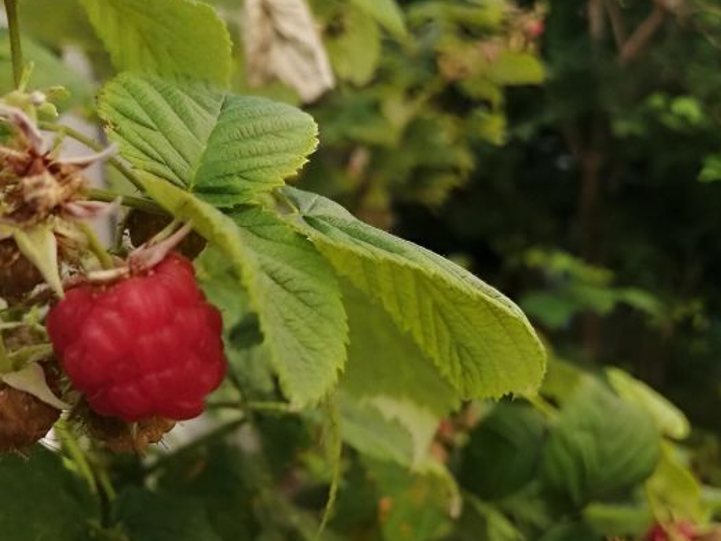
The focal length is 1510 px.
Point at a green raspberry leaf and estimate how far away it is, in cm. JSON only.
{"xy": [429, 302], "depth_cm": 16.9}
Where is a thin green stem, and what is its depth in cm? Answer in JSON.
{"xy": [14, 40], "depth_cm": 18.0}
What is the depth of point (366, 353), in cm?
22.3
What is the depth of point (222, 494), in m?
0.256
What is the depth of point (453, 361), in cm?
17.1
